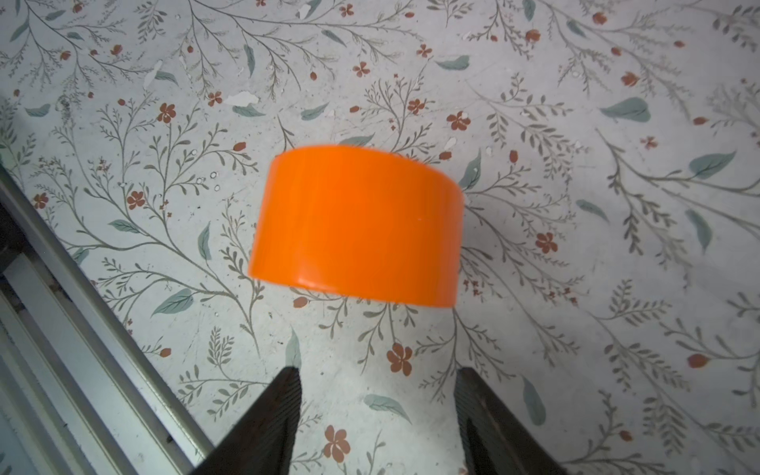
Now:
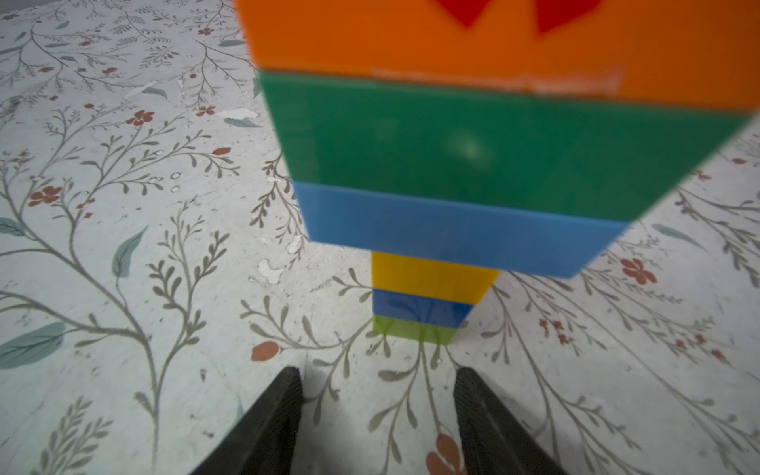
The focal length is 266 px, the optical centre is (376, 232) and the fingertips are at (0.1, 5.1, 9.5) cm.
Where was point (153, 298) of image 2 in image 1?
[231, 272]
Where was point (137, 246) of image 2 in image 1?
[209, 237]
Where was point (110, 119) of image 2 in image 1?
[144, 117]
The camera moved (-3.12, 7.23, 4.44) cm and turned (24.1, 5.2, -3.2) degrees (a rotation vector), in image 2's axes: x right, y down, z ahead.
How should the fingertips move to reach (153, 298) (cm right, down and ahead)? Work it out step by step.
Same point in image 1: (231, 272)
Lens distortion: small
Corrected for the turn = (231, 272) rotated by (-24.1, -5.2, 3.2) degrees = (162, 398)
Disparity in y = 398 - 298 = 100 px
Pixels from centre = 398 - 232 = 166 px
Depth = (focal length * move down - pixels from centre * move ahead) / disparity = (266 * 7.23 - 166 * 4.44) / 100 = (1923.18 - 737.04) / 100 = 1186.14 / 100 = 11.9 cm
Right of the camera ≈ -10.0 cm
Down from the camera ≈ 2.7 cm
From the fingertips = (right, down, depth) - fingertips = (-10.0, 2.7, 11.9) - (0.1, 5.1, 9.5) = (-10.1, -2.4, 2.4) cm
Would the fingertips close on that exact spot? no
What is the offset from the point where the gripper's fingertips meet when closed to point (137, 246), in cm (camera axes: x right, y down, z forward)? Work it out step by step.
Same point in image 1: (209, 237)
Lens distortion: small
Corrected for the turn = (209, 237) rotated by (-24.1, -5.2, 3.2) degrees = (150, 349)
Disparity in y = 349 - 246 = 103 px
Pixels from centre = 349 - 232 = 117 px
Depth = (focal length * move down - pixels from centre * move ahead) / disparity = (266 * 7.23 - 117 * 4.44) / 103 = (1923.18 - 519.48) / 103 = 1403.7 / 103 = 13.6 cm
Right of the camera = (x - centre x) * depth / focal length = (137 - 376) * 13.6 / 266 = -12.2 cm
Down from the camera = (y - centre y) * depth / focal length = (246 - 232) * 13.6 / 266 = 0.7 cm
From the fingertips = (right, down, depth) - fingertips = (-12.2, 0.7, 13.6) - (0.1, 5.1, 9.5) = (-12.3, -4.4, 4.1) cm
Would the fingertips close on that exact spot? no
